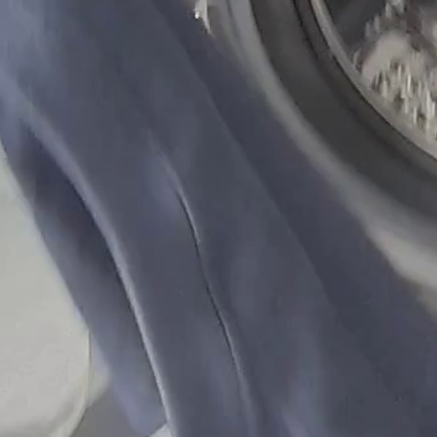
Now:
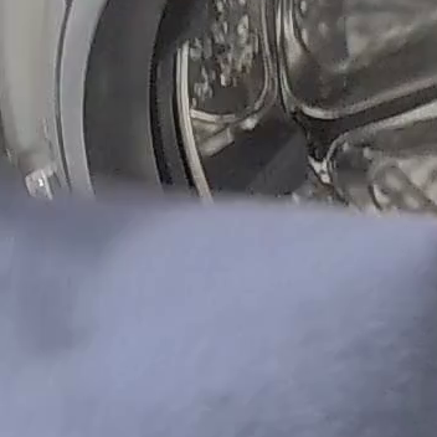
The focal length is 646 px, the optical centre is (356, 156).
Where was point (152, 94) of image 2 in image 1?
out of view
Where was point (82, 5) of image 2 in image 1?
out of view
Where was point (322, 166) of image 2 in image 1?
out of view
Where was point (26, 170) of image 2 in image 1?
out of view
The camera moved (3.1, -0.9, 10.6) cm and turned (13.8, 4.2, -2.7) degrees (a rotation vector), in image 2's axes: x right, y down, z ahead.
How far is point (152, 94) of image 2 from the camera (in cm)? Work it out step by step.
Same point in image 1: out of view, so can't triangulate
Depth ≈ 31.8 cm
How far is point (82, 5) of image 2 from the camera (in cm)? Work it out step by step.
Same point in image 1: out of view, so can't triangulate
Depth ≈ 23.9 cm
